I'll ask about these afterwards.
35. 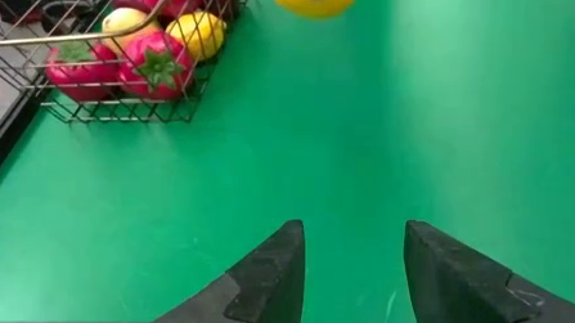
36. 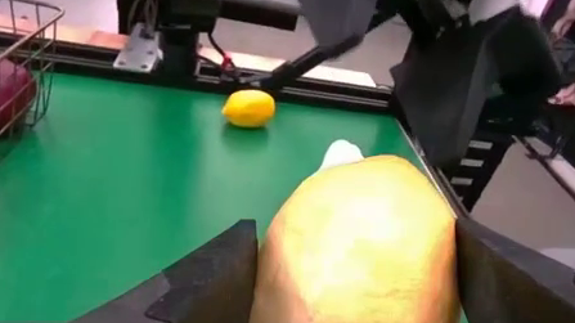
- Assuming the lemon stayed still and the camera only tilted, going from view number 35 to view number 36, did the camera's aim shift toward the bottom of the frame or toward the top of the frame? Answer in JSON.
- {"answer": "toward the top of the frame"}
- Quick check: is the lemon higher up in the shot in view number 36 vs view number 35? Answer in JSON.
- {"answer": "no"}
